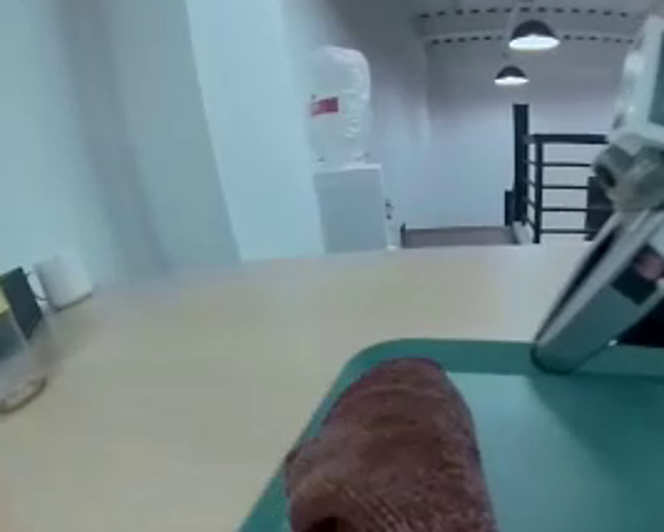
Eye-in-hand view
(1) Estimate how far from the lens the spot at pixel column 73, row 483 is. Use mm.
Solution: 180 mm
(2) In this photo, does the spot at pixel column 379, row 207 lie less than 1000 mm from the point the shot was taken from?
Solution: no
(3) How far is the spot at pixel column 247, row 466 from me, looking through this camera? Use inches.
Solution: 6.7 in
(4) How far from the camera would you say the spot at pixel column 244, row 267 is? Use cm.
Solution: 58.2 cm
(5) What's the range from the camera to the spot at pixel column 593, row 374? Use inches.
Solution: 7.3 in
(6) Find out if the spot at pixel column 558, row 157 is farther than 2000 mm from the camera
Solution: yes
